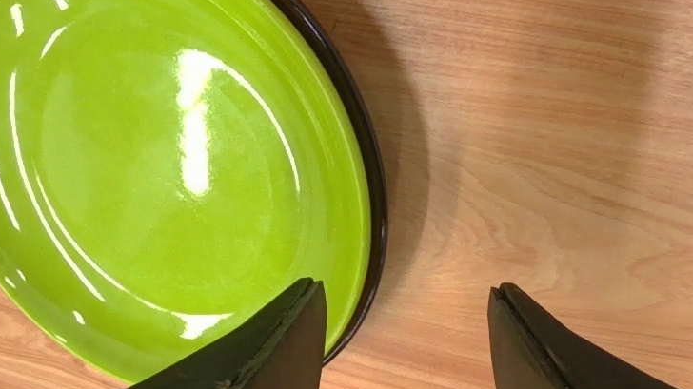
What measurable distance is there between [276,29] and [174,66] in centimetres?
4.6

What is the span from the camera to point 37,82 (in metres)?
0.204

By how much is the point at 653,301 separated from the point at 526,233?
0.042 m

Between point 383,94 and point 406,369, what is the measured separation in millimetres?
95

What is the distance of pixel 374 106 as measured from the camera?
179 millimetres

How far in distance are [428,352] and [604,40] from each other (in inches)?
4.42

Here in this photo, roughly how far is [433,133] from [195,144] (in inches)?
2.90

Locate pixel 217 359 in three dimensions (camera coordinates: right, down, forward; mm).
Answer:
(-20, 26, 96)

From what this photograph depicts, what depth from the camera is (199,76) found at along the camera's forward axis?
18.5 cm

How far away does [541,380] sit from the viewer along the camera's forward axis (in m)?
0.085

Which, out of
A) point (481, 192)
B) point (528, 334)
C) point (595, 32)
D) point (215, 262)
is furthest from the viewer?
point (215, 262)

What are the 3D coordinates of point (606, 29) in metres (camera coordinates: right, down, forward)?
(0.065, -0.041, 0.150)

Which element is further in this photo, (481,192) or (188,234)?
(188,234)

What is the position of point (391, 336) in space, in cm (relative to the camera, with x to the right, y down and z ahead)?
(1.6, 4.8, 20.6)

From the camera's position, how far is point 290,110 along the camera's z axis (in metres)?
0.173

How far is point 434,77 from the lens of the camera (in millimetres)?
170

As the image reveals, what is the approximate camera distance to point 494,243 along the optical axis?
0.593ft

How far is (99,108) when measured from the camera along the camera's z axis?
202 millimetres

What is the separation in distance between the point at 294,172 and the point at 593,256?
3.57 inches

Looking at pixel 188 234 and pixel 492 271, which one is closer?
pixel 492 271

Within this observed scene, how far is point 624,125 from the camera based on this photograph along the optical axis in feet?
0.510

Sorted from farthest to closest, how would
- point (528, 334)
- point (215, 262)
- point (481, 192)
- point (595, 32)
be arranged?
point (215, 262), point (481, 192), point (595, 32), point (528, 334)

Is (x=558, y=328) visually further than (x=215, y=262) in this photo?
No
